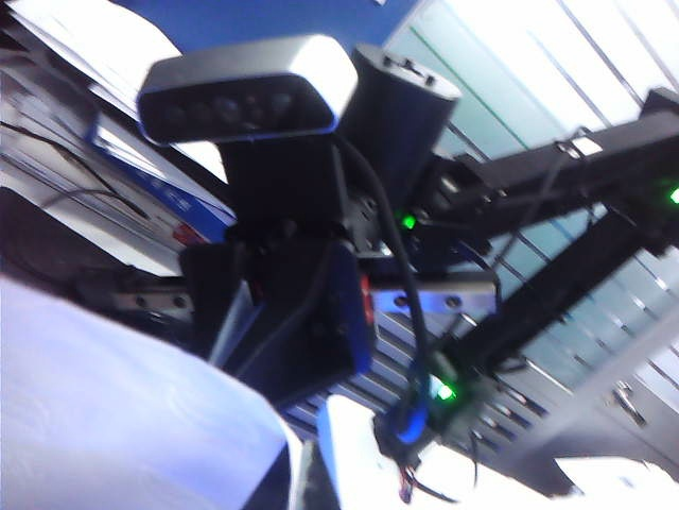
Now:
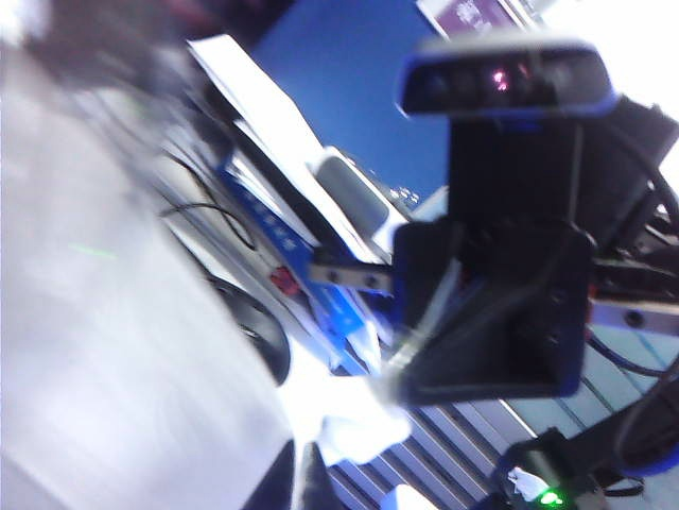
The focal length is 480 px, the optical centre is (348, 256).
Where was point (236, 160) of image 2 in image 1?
[102, 131]
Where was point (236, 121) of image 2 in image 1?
[90, 87]
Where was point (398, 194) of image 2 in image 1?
hidden
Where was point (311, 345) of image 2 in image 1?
hidden
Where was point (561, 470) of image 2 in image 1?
[455, 366]
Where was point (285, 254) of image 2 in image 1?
[183, 214]
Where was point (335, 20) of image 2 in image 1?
out of view
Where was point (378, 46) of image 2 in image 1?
out of view
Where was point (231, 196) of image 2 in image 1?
[110, 163]
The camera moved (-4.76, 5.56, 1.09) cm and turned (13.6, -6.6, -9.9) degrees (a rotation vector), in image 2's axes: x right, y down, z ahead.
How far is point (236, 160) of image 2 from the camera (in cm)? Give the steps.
In image 1: (102, 131)
Lens distortion: small
Corrected for the turn = (102, 131) rotated by (-13.6, 6.6, 9.9) degrees = (189, 218)
Parallax in y = 218 - 160 = 58 px
Pixels from centre = 218 - 256 = -38 px
Depth = (focal length * move down - pixels from centre * move ahead) / parallax = (480 * 5.56 - (-38) * 1.09) / 58 = (2668.8 - (-41.42)) / 58 = 2710.22 / 58 = 46.7 cm
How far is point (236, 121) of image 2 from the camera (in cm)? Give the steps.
In image 1: (90, 87)
Lens distortion: small
Corrected for the turn = (90, 87) rotated by (-13.6, 6.6, 9.9) degrees = (190, 180)
Parallax in y = 180 - 121 = 59 px
Pixels from centre = 180 - 256 = -76 px
Depth = (focal length * move down - pixels from centre * move ahead) / parallax = (480 * 5.56 - (-76) * 1.09) / 59 = (2668.8 - (-82.84)) / 59 = 2751.64 / 59 = 46.6 cm
